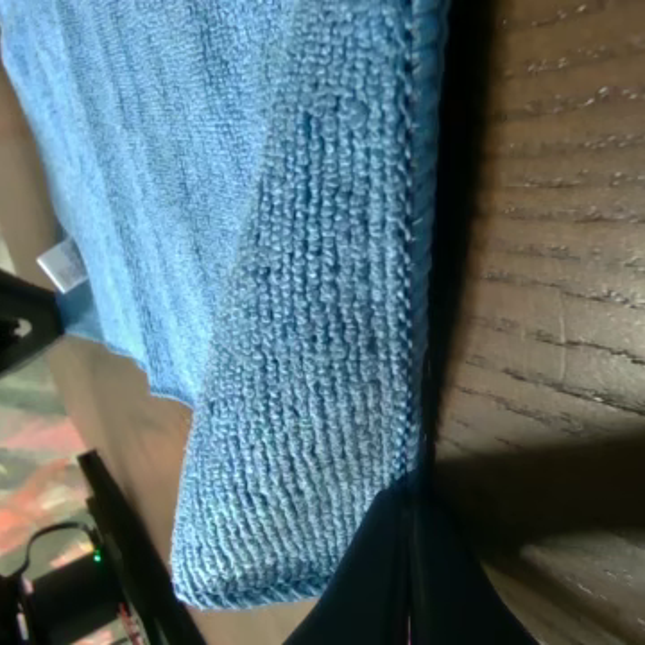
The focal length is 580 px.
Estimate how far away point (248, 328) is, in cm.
9.5
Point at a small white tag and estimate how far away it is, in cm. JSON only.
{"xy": [63, 267], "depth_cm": 28.3}
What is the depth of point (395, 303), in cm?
7.7
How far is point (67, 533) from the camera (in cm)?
57.7
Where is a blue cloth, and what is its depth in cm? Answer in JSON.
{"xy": [232, 115], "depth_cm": 10.3}
